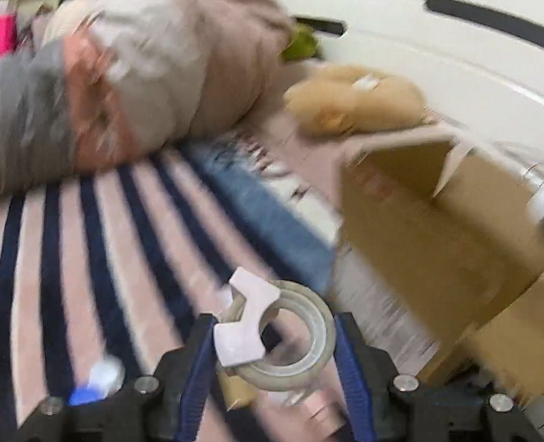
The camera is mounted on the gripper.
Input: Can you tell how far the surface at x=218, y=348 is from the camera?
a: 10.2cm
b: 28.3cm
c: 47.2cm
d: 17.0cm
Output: a: 10.2cm
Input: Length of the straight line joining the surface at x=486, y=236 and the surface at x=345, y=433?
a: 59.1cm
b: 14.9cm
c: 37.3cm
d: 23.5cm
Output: d: 23.5cm
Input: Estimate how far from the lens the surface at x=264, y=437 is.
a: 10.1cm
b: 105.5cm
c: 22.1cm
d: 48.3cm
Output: c: 22.1cm
